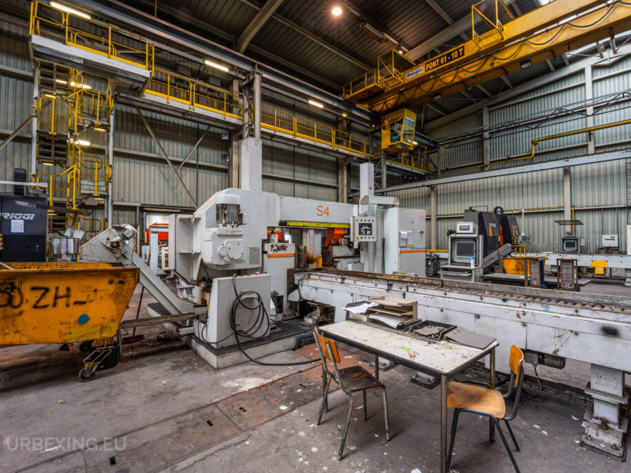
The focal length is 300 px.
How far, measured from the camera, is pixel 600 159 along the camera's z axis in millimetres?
7719

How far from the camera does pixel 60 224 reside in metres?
6.99

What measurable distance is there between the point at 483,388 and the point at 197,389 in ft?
7.78

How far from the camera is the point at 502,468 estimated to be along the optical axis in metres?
1.77

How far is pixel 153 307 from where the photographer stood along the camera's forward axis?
16.0 ft

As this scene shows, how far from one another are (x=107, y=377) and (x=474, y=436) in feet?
10.9

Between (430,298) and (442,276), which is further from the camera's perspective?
(442,276)

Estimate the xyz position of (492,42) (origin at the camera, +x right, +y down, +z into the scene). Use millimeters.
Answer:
(4260, -4658, 7081)

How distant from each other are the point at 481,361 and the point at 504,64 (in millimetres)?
7753

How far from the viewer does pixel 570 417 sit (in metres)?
2.26

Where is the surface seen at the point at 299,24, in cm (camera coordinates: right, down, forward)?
(-48, -646, 908)

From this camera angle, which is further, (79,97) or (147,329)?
(79,97)

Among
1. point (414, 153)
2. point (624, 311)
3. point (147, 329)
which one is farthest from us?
point (414, 153)

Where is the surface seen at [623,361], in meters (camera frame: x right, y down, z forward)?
(1.90, 0.77, 1.81)

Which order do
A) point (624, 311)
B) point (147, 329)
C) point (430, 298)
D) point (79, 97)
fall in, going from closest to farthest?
point (624, 311) < point (430, 298) < point (147, 329) < point (79, 97)

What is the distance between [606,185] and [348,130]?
9.43 m

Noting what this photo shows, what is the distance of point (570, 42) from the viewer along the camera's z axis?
6547mm

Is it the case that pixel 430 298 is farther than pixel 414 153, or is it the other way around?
pixel 414 153

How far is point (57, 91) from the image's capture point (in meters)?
7.02

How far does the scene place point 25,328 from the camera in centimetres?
267

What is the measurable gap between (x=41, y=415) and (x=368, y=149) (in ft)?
42.2

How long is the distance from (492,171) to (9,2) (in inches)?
534

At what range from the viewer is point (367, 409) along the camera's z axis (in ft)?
7.84
